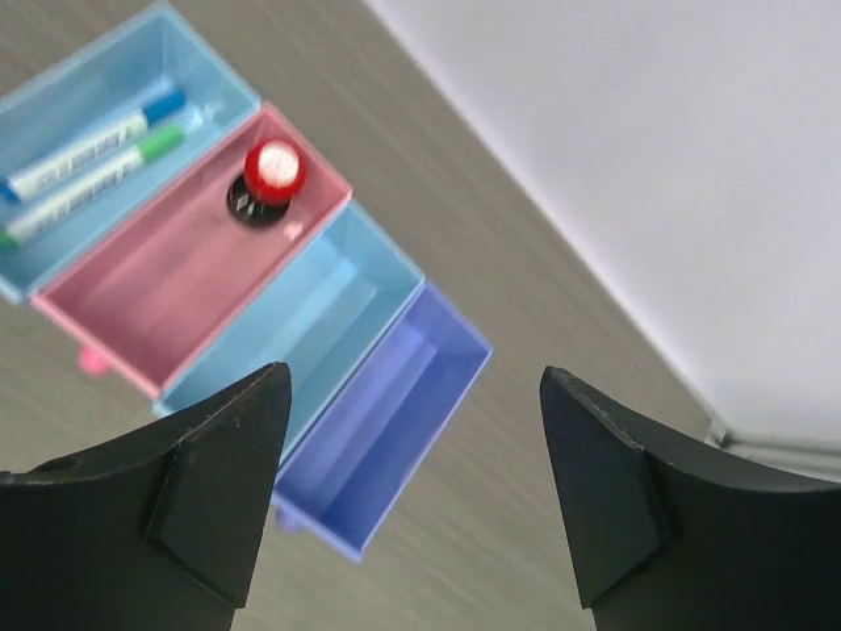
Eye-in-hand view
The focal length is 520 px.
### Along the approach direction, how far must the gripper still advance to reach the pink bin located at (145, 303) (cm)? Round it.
13 cm

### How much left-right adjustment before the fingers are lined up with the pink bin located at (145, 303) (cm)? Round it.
Left 17 cm

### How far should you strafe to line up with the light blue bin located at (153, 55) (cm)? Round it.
Left 16 cm

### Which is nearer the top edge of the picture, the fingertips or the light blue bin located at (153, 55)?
The light blue bin located at (153, 55)

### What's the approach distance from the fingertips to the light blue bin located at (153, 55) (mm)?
241 mm

